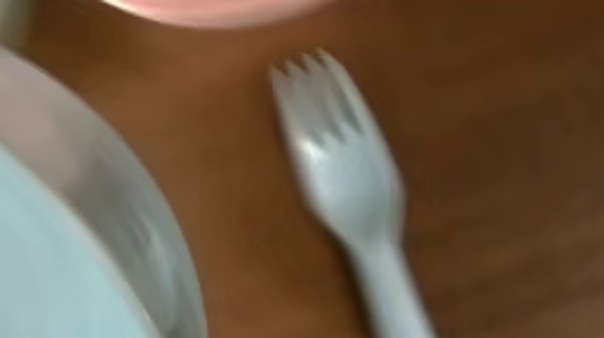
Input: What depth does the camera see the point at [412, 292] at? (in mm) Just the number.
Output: 241
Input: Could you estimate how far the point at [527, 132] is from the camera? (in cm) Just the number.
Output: 23.8
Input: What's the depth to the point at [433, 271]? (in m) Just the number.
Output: 0.241
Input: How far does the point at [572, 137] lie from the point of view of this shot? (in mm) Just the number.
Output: 238
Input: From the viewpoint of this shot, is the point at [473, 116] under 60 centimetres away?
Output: Yep
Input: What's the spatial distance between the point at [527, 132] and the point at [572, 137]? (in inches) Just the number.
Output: 0.5
